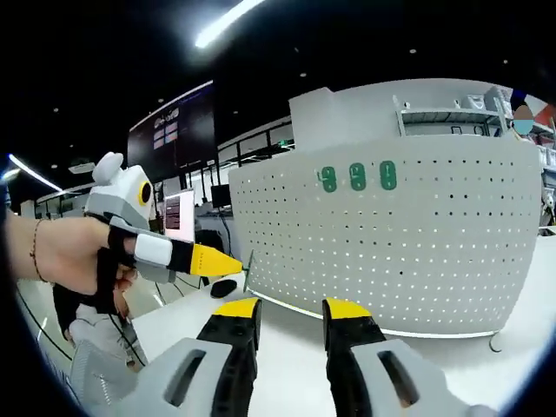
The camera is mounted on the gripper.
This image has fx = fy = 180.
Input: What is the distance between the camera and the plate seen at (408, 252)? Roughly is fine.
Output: Around 25 cm.
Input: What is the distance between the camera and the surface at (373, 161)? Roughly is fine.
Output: Around 26 cm.
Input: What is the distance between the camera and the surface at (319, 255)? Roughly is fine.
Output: Around 35 cm.
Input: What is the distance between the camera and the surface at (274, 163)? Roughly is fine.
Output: Around 38 cm.
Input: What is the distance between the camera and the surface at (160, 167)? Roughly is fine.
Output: Around 62 cm.
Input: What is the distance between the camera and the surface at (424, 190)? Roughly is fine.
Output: Around 22 cm.
